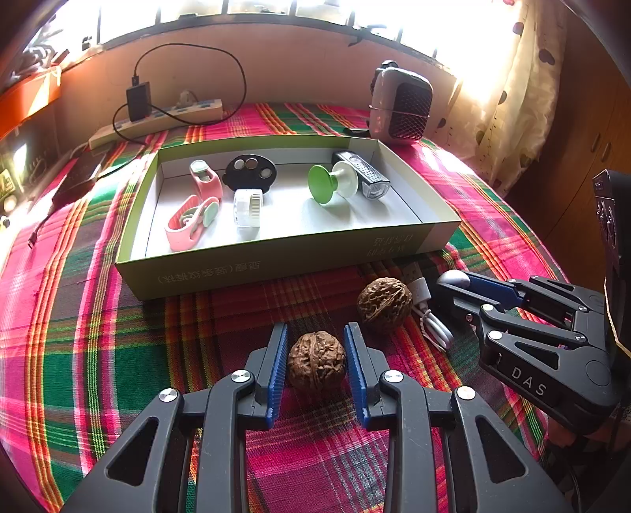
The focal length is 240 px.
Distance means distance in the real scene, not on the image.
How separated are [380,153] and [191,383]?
0.918 feet

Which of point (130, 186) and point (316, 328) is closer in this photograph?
point (316, 328)

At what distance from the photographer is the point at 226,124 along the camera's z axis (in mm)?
318

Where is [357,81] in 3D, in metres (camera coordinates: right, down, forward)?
(0.100, -0.450, 0.456)

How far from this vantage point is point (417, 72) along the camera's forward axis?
18.09 inches

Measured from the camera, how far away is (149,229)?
155mm

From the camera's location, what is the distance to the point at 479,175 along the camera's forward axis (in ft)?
2.17

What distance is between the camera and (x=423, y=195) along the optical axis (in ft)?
0.68

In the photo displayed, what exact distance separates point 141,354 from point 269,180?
164mm

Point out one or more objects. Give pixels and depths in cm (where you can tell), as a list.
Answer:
- white USB cable (428, 312)
- white cylinder (247, 207): 15.4 cm
- small heater (402, 105): 28.8 cm
- power strip (158, 122): 28.5 cm
- bike light (363, 176): 20.9 cm
- green spool (331, 184): 18.7 cm

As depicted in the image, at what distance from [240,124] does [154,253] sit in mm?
283

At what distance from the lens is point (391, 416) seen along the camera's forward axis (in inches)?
2.56

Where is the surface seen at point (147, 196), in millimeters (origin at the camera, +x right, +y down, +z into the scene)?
(-132, -56, 151)

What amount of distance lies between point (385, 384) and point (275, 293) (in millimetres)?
89

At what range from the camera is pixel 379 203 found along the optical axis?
0.734 ft

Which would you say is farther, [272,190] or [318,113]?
[318,113]

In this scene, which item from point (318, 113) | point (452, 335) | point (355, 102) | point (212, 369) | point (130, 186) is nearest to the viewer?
point (212, 369)

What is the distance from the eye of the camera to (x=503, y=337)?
0.09 metres
